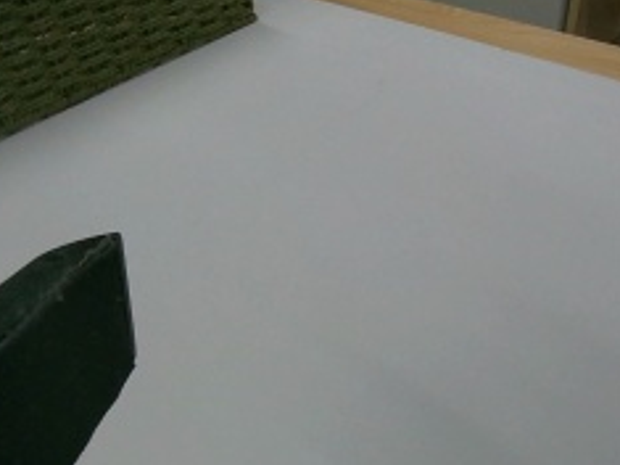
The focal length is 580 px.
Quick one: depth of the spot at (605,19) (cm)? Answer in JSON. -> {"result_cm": 153.4}
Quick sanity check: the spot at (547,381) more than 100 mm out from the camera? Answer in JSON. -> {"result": true}
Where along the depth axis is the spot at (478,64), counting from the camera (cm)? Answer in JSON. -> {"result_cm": 42.5}
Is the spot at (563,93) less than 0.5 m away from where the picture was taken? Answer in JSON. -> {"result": true}
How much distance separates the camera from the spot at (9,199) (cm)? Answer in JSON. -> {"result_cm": 36.6}
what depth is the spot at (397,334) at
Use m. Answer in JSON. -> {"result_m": 0.254}
